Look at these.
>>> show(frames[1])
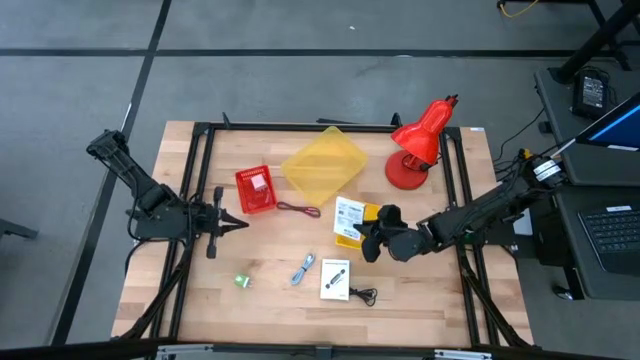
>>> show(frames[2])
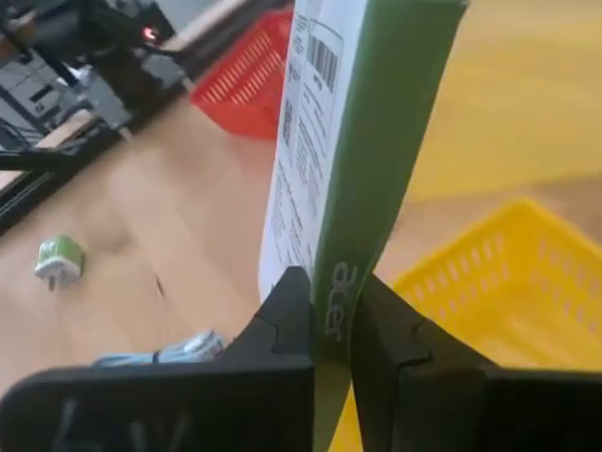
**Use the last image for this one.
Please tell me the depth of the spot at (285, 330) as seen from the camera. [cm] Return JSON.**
{"answer_cm": 7.1}

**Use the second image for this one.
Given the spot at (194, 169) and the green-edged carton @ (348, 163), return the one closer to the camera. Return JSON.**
{"answer": "green-edged carton @ (348, 163)"}

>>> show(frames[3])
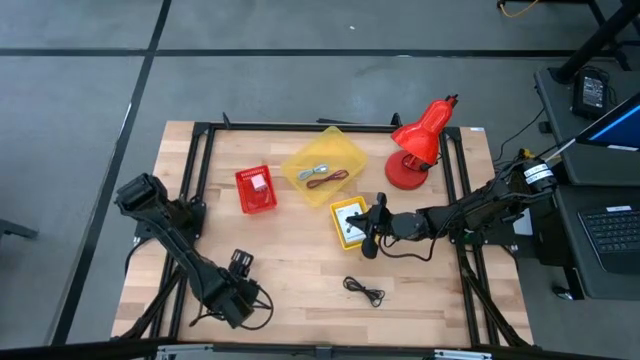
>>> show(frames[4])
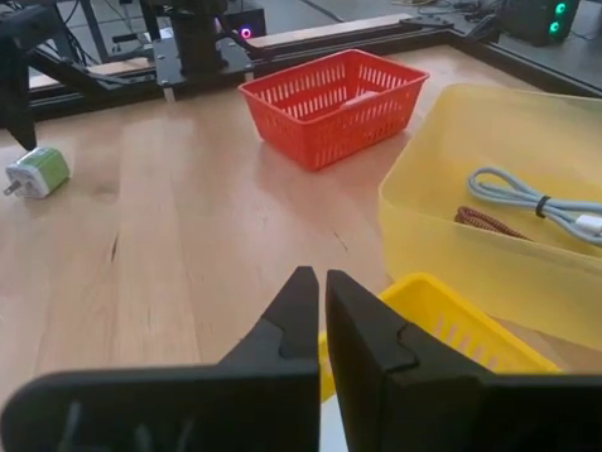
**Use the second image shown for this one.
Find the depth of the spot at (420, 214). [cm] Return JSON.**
{"answer_cm": 30.0}

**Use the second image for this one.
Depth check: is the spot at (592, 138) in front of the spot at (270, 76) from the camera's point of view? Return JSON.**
{"answer": true}

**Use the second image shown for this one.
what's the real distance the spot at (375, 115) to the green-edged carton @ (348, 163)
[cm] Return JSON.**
{"answer_cm": 0.9}

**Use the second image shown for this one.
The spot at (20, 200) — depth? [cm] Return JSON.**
{"answer_cm": 52.9}

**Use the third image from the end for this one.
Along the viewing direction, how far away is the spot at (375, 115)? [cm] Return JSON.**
{"answer_cm": 6.7}

